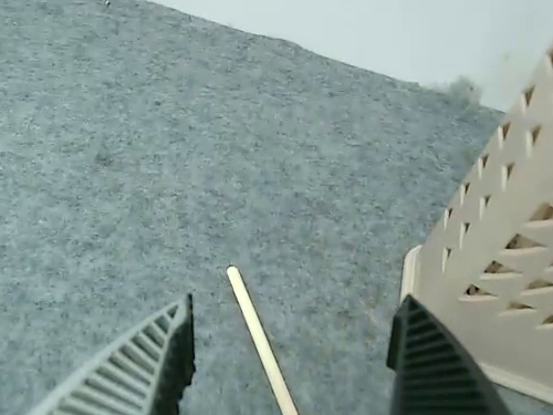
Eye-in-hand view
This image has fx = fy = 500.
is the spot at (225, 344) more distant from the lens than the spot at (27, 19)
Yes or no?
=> No
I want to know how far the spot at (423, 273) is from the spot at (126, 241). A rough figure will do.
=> Around 147 millimetres
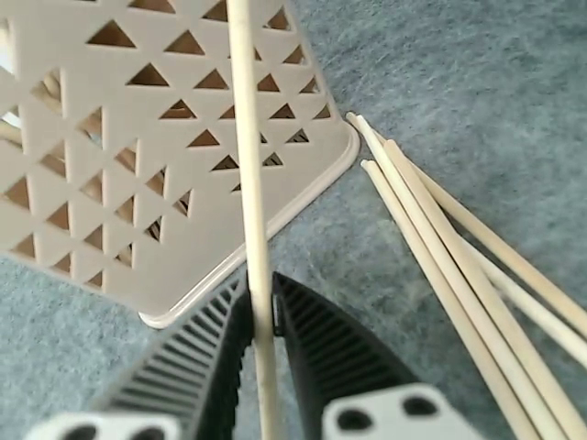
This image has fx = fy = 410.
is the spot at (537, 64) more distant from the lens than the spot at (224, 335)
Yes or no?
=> Yes
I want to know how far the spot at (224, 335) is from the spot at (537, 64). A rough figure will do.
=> Around 198 millimetres
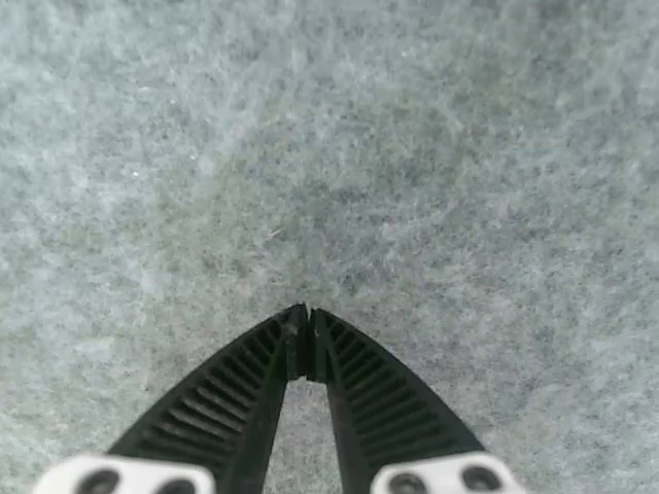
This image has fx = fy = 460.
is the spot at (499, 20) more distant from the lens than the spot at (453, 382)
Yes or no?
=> No
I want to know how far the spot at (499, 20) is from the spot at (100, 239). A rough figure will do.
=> Around 114 millimetres
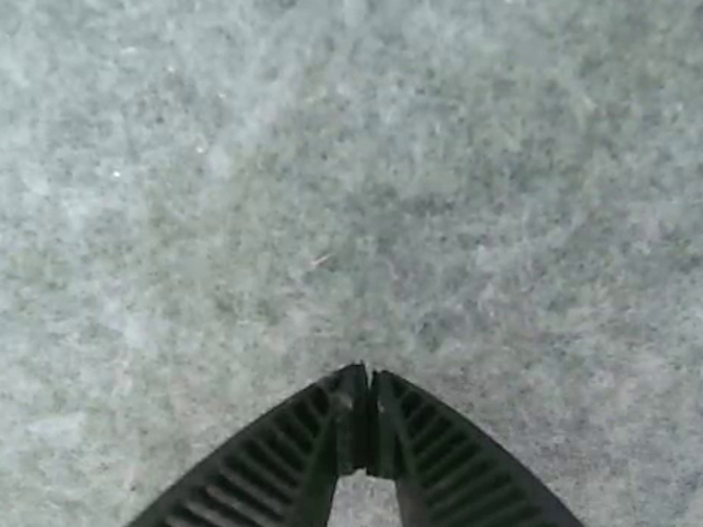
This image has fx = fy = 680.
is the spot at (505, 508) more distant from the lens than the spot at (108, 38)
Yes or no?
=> No
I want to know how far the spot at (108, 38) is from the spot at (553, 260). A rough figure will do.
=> Around 85 millimetres
